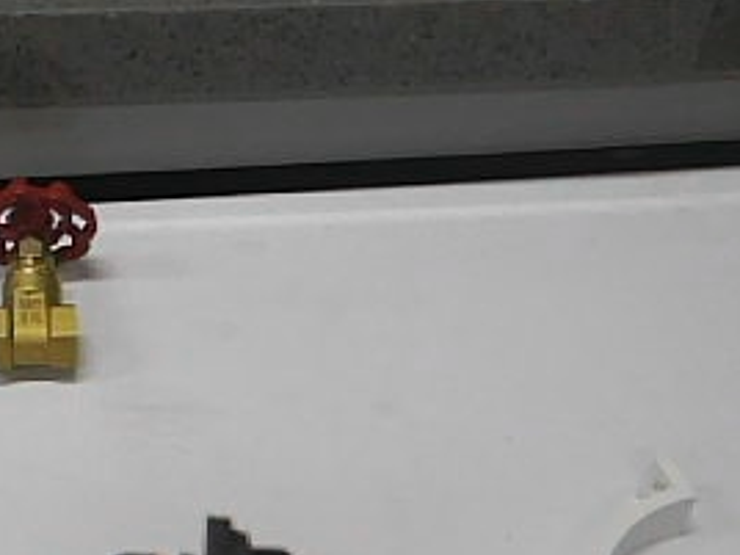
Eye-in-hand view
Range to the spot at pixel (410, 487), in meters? About 0.481 meters from the camera.
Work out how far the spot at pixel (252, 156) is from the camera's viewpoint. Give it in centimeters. That's 59.9 centimeters.
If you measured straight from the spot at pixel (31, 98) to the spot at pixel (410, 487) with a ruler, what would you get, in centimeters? Around 21.7 centimeters.
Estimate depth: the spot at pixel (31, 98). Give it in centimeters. The depth is 53.6 centimeters.
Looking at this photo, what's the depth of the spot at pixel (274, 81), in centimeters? Depth: 55.6 centimeters.
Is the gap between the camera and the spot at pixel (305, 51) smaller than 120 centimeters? yes
